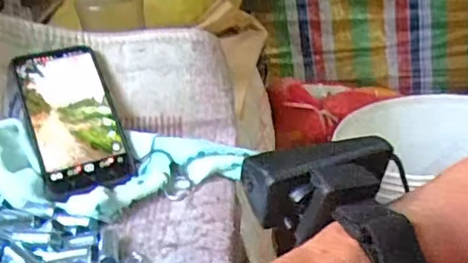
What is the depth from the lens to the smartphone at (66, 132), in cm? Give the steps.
Edge pixels: (52, 50), (94, 188)
Real span parallel to the image plane ~ 13.2 cm
Span in the image = sqrt((94 - 52)**2 + (188 - 50)**2) = 144 px
Focal length ~ 560 px
Depth = focal length * real span / span in the image = 560 * 13.2 / 144 = 51.3 cm
